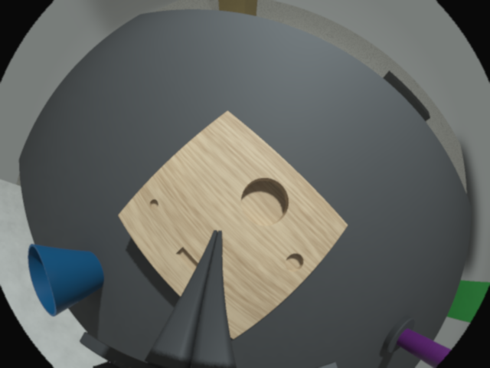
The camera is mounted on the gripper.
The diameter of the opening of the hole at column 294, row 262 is 2 cm.
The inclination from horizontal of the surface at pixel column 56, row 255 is 82 degrees.
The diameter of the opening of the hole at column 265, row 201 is 4 cm.
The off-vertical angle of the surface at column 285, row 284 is 90 degrees.
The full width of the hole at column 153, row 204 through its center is 1 cm.
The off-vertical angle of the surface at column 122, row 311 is 90 degrees.
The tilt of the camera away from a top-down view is 13 degrees.
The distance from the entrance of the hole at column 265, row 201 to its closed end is 1 cm.
